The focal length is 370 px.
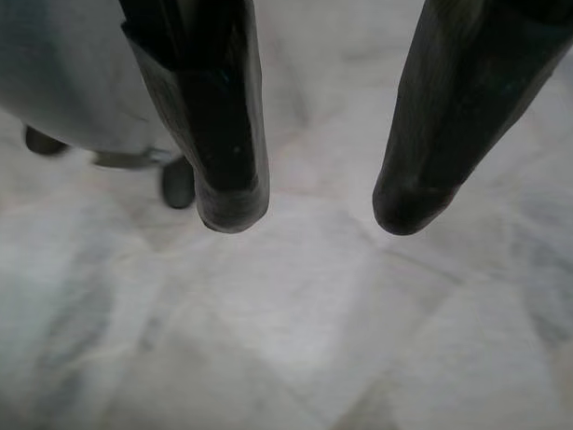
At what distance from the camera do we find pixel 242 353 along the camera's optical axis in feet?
1.96

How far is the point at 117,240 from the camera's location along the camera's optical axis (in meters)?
0.59

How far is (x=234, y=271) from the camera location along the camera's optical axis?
60.1 cm

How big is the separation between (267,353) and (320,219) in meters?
0.24

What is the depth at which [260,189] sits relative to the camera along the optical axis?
8.4 centimetres

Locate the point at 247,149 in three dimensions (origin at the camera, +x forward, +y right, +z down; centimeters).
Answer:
(6.6, -0.7, -1.2)

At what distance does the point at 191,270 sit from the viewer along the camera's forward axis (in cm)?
59.7

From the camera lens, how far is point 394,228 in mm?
97

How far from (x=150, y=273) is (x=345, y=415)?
40.0 cm

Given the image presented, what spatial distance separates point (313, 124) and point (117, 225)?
360 mm

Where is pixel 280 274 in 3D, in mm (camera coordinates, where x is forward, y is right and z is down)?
(605, -9, 99)

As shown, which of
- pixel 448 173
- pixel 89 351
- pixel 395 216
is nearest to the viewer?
pixel 448 173

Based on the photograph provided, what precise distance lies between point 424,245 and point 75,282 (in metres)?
0.58

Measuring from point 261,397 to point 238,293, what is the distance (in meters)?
0.18

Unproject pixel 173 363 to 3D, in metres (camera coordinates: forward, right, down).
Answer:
(0.591, -0.183, 0.241)

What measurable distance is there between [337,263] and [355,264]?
3.0 centimetres

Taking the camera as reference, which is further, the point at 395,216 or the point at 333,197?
the point at 333,197

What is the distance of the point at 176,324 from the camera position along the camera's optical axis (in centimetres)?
59.3

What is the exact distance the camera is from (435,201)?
81 millimetres

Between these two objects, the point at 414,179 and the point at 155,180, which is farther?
the point at 155,180

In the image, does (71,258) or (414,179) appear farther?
(71,258)

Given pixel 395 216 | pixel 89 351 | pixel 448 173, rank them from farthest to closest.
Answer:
pixel 89 351
pixel 395 216
pixel 448 173

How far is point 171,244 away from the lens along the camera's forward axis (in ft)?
1.96
